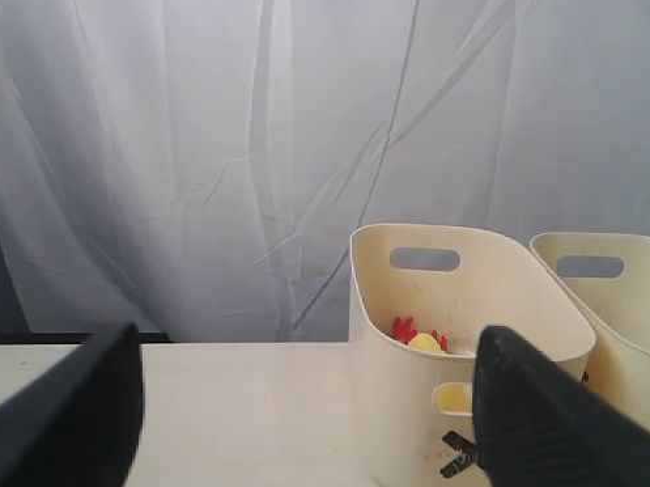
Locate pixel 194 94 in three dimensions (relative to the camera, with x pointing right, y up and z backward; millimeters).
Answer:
(-155, 176, -749)

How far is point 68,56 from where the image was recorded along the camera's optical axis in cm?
73.7

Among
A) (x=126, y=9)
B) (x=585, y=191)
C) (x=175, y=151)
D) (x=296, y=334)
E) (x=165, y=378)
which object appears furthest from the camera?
(x=296, y=334)

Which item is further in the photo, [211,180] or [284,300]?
[284,300]

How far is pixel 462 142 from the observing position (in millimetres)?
794

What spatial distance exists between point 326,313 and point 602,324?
434 millimetres

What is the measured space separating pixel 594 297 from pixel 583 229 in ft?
0.520

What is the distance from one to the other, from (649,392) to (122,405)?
1.593 ft

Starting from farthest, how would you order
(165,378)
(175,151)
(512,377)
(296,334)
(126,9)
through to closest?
1. (296,334)
2. (175,151)
3. (126,9)
4. (165,378)
5. (512,377)

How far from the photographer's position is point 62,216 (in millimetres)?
899

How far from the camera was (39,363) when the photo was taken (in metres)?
0.654

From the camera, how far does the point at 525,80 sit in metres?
0.765

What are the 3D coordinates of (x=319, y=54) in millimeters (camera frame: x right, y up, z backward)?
(-6, 217, -729)

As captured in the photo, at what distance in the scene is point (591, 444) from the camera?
0.082 metres

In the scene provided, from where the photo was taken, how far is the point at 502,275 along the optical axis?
2.239 feet

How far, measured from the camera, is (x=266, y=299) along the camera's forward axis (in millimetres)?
889

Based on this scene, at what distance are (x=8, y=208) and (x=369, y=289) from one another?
21.16 inches

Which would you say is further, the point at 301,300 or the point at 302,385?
the point at 301,300

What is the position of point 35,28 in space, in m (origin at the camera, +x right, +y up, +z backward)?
(-0.335, 0.249, -0.727)

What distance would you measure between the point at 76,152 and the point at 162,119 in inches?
5.21

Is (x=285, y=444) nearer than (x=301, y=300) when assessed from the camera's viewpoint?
Yes

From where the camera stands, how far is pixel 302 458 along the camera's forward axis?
568 mm

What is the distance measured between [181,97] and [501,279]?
41.7cm
